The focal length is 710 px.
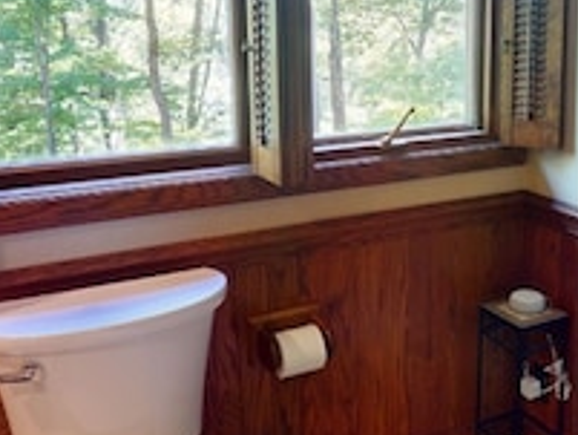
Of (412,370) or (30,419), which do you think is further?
(412,370)

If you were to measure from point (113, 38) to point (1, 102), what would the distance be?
27 cm

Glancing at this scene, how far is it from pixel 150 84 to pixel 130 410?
2.37ft

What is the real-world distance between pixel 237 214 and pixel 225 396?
1.48ft

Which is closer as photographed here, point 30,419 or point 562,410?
point 30,419

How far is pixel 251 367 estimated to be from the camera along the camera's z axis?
1818 mm

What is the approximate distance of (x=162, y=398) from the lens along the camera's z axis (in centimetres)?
150

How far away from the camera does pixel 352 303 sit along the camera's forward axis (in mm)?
1888

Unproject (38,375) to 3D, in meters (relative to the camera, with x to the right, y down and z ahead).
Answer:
(-0.45, 0.28, 1.40)

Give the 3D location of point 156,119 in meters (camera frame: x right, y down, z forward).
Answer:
(-0.31, -0.24, 1.72)

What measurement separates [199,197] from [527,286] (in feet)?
3.45

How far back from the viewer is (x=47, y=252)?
156 centimetres

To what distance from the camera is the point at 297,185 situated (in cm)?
168

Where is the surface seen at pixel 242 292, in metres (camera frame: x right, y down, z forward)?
(-0.10, 0.17, 1.76)

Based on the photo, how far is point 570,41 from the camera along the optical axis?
180 centimetres

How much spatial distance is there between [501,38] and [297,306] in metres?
0.93

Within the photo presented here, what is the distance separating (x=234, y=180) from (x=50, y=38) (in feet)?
1.67

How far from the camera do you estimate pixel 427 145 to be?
1908 millimetres

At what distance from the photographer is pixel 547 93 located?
1.85m

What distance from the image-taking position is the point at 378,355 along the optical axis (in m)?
1.97
